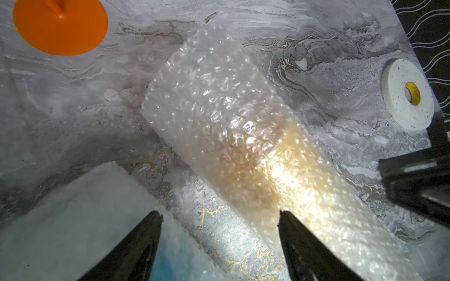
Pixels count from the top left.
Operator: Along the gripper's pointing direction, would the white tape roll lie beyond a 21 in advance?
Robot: No.
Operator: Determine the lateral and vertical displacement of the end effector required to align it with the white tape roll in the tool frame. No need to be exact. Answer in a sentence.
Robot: Move 13 in right and 2 in up to align with the white tape roll.
